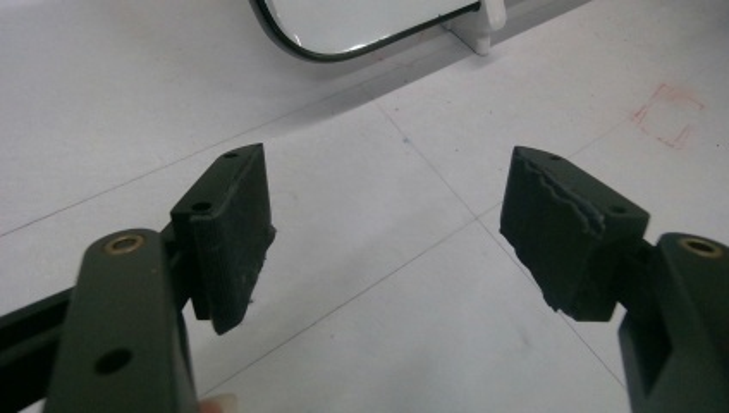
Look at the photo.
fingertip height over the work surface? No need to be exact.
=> The tips are 5 centimeters up.
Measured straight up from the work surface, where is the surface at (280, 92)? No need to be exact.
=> It's 0 centimeters up.
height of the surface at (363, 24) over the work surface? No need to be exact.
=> It's 3 centimeters up.
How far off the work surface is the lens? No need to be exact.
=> It's 14 centimeters up.
